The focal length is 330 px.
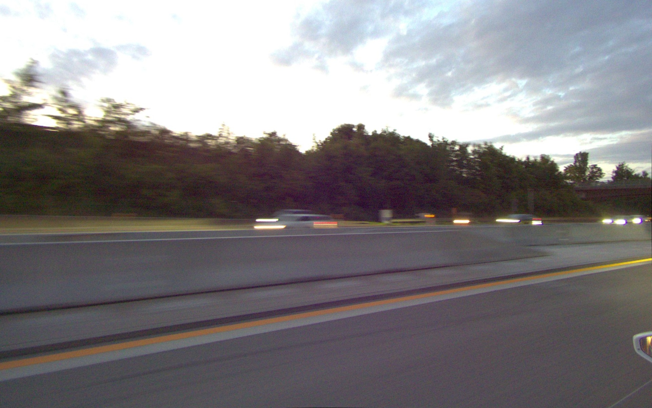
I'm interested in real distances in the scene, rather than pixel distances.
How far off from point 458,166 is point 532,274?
178ft

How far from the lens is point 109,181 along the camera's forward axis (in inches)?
1195

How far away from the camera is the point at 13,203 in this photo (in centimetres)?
2563

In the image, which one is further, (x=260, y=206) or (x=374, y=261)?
(x=260, y=206)

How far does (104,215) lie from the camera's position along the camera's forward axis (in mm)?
27293

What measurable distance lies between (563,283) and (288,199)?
109ft

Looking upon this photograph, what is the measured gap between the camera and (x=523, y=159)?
72151 millimetres

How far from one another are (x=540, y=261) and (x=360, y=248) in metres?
5.49

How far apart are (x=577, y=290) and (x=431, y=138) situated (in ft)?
165

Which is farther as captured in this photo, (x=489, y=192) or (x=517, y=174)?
(x=517, y=174)

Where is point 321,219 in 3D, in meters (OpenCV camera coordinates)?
(-0.54, 0.91, 24.06)

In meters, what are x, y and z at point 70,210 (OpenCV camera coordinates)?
(-21.31, 0.36, 27.58)

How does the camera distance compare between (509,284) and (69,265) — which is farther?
(509,284)

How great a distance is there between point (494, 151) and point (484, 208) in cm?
1489

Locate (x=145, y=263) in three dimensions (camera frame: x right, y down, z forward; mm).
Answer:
(-2702, 807, 4938)

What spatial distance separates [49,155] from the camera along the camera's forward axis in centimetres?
2941

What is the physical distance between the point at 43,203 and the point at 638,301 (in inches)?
1388

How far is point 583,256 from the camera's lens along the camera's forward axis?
10.3 m

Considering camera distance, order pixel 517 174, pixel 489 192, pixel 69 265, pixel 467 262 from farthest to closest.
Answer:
pixel 517 174
pixel 489 192
pixel 467 262
pixel 69 265

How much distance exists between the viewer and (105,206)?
2938cm

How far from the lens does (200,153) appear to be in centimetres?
4231

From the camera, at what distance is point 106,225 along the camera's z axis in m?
26.4

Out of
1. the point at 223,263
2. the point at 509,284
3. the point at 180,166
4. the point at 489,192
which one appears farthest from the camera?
the point at 489,192
